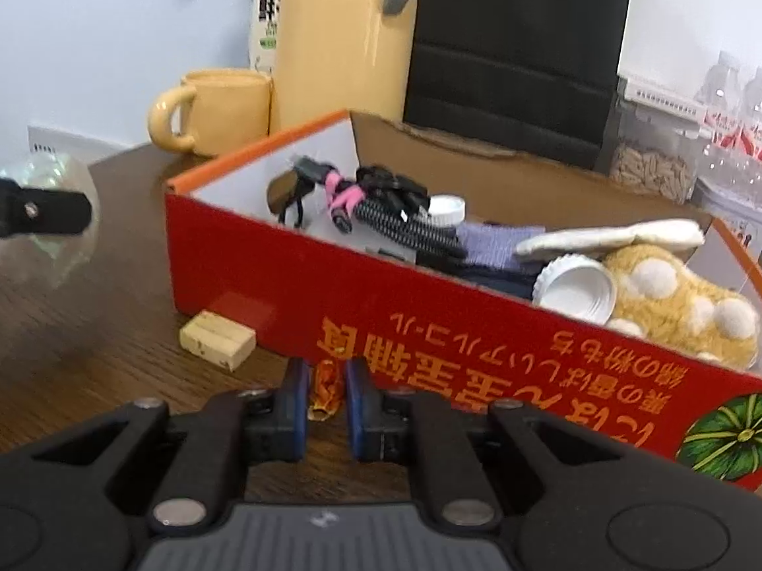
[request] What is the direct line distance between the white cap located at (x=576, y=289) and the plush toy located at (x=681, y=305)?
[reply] I get 5.8 centimetres.
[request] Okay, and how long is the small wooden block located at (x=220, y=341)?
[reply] around 3.6 centimetres
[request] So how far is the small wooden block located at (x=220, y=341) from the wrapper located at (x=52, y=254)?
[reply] roughly 8.6 centimetres
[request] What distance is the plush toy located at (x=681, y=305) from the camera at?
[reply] Approximately 18.9 centimetres.
